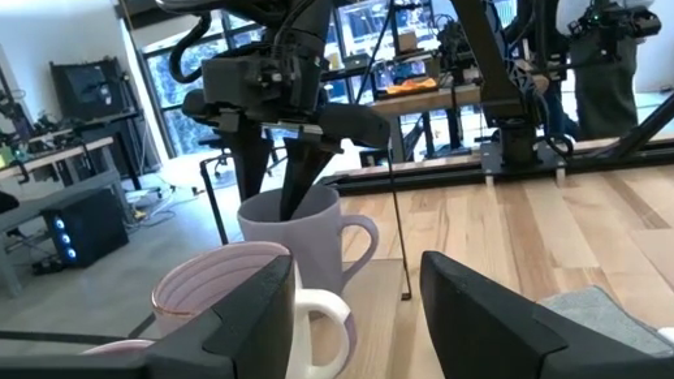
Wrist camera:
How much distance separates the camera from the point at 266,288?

8.3 centimetres.

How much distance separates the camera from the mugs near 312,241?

33.4 centimetres.

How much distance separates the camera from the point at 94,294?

208.0 centimetres.

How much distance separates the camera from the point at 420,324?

35.5 centimetres.

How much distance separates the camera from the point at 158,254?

241.5 centimetres.

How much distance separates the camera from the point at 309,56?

32.5 centimetres.

